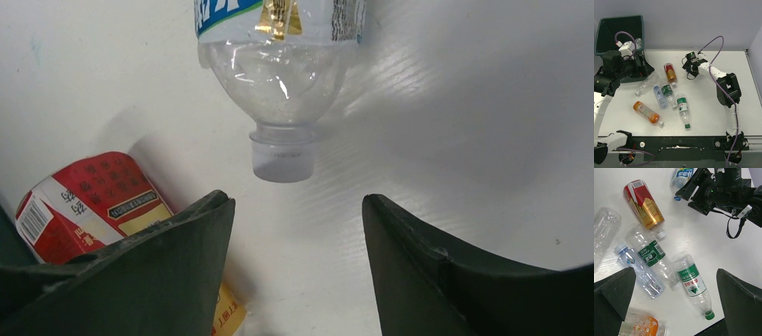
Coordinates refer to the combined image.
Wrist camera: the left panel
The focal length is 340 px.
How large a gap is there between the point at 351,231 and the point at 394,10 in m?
0.117

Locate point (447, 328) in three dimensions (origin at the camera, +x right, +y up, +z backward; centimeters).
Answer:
(3.0, -3.2, -6.7)

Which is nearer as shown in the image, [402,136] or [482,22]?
[482,22]

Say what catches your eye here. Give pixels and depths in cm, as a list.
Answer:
- blue-labelled bottle (280, 42): 11.6 cm
- table (295, 205): 20.3 cm

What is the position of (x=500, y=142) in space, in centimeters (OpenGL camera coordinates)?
(9.4, 1.2, -15.3)

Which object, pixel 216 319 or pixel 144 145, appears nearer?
pixel 216 319

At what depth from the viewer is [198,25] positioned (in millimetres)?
129

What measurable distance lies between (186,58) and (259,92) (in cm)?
10.3

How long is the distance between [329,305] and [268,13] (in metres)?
0.174

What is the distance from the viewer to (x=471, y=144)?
0.158 metres

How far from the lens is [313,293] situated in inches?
8.48

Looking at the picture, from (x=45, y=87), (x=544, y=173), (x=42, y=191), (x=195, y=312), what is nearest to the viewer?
(x=195, y=312)

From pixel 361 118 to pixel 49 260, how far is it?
0.196 metres

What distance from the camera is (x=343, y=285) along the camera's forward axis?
20.6cm

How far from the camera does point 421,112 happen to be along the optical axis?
0.163 meters

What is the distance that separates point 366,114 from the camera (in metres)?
0.173

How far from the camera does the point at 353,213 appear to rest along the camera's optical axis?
19.0 centimetres

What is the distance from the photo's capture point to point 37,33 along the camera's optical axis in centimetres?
24.6
